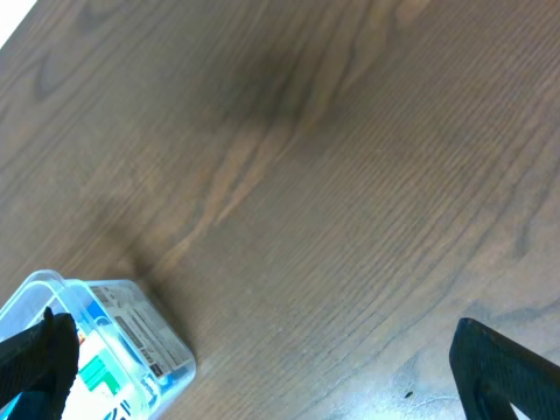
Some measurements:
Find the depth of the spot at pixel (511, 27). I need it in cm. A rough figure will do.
28 centimeters

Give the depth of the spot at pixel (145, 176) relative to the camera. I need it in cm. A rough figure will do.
36 centimeters

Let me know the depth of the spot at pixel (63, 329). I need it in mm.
89 millimeters

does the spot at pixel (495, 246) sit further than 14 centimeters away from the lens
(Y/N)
Y

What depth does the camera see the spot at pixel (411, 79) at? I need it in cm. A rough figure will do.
30 centimeters

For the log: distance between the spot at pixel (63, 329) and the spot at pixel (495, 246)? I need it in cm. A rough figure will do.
27 centimeters

